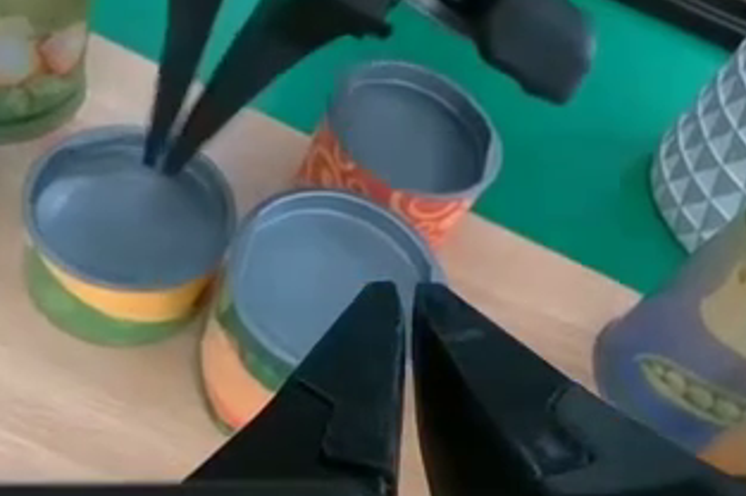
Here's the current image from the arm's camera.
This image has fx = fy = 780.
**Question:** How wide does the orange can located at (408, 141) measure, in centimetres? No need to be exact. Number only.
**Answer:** 6

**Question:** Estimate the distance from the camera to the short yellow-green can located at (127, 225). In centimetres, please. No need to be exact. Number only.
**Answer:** 24

